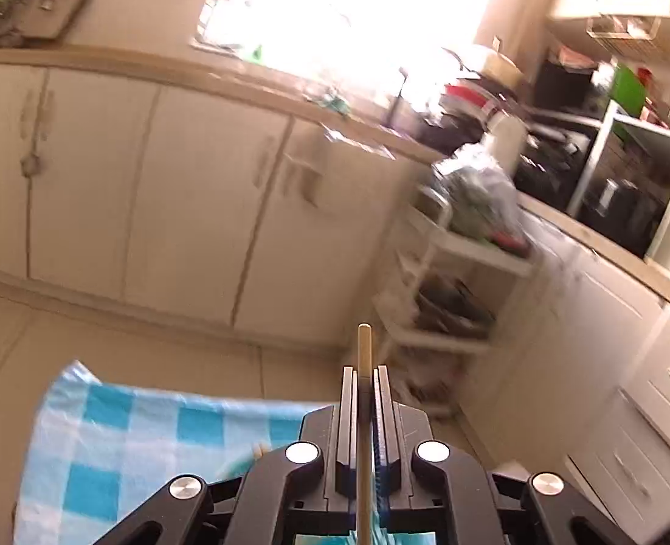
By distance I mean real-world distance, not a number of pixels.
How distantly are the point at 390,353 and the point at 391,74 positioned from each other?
1157 mm

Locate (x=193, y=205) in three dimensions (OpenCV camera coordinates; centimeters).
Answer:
(-38.6, -18.3, 95.3)

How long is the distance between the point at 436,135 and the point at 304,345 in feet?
3.088

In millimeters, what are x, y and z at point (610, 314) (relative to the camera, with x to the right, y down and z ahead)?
(640, 95, 694)

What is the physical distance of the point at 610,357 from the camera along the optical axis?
0.668m

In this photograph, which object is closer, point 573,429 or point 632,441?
point 632,441

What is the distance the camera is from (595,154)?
972 millimetres

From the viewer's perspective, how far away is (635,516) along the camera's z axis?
1.507ft

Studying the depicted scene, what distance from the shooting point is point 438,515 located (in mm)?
65

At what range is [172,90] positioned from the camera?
0.809 meters

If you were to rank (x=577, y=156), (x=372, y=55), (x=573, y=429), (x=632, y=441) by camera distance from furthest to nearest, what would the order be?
(x=372, y=55)
(x=577, y=156)
(x=573, y=429)
(x=632, y=441)

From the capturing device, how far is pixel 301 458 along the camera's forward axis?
77 millimetres

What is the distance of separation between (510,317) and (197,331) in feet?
3.189

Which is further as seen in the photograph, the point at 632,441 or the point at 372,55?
the point at 372,55

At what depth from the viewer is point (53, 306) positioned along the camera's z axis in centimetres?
96.6

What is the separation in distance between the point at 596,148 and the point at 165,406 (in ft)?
4.386

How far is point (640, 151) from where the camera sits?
39.32 inches

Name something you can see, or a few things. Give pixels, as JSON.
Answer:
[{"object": "wooden chopstick", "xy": [362, 497]}]
